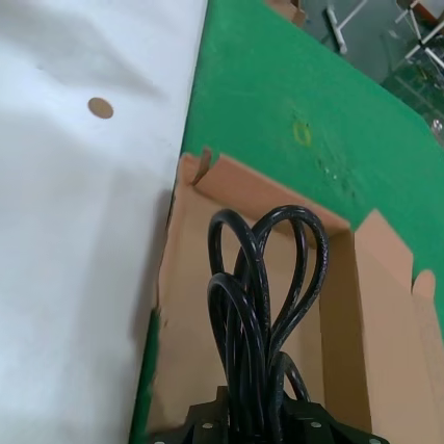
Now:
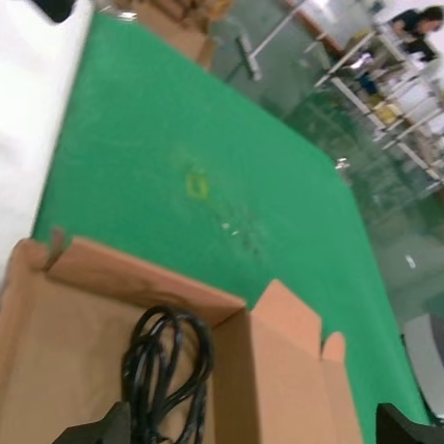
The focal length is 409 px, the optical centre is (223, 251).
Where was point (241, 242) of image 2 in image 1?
[341, 185]
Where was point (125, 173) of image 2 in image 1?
[244, 118]
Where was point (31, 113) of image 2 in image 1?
[172, 67]
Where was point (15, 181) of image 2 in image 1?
[165, 118]
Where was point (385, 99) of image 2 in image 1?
out of view
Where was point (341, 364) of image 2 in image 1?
[431, 301]
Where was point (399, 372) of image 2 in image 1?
out of view
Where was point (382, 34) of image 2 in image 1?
out of view
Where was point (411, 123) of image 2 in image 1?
out of view
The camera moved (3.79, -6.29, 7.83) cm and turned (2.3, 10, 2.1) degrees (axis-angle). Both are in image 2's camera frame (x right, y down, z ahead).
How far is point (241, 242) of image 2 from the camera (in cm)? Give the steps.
In image 1: (341, 185)
Lens distortion: small
Corrected for the turn = (341, 185) rotated by (-2.3, -10, -2.1) degrees = (264, 201)
Shift in y = 201 - 242 = -41 px
Pixels from centre = 201 - 251 = -50 px
Depth = (focal length * move down - pixels from centre * move ahead) / shift = (409 * (-6.29) - (-50) * 7.83) / (-41) = (-2572.61 - (-391.5)) / (-41) = -2181.11 / (-41) = 53.2 cm
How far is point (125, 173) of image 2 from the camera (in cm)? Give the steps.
In image 1: (244, 118)
Lens distortion: small
Corrected for the turn = (244, 118) rotated by (-2.3, -10, -2.1) degrees = (168, 136)
Shift in x = 168 - 125 = 43 px
Pixels from centre = 168 - 223 = -55 px
Depth = (focal length * move right - pixels from centre * move ahead) / shift = (409 * 3.79 - (-55) * 7.83) / 43 = (1550.11 - (-430.65)) / 43 = 1980.76 / 43 = 46.1 cm
